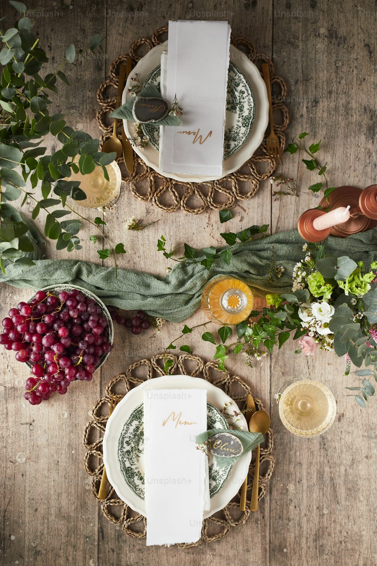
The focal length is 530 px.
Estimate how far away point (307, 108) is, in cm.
101.2
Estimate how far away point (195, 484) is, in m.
0.957
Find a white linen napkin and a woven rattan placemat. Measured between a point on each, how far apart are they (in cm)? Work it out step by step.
White linen napkin: pixel (174, 465), depth ≈ 95.9 cm
Woven rattan placemat: pixel (135, 379), depth ≈ 100.5 cm
Difference in the image plane ≈ 16.3 cm
Depth difference = 100.5 - 95.9 = 4.6 cm
Total distance = √(difference in the image plane² + depth difference²) = √(16.3² + 4.6²) = 16.9 cm
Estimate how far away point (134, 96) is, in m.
0.960
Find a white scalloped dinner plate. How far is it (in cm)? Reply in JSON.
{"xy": [138, 399], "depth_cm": 97.9}
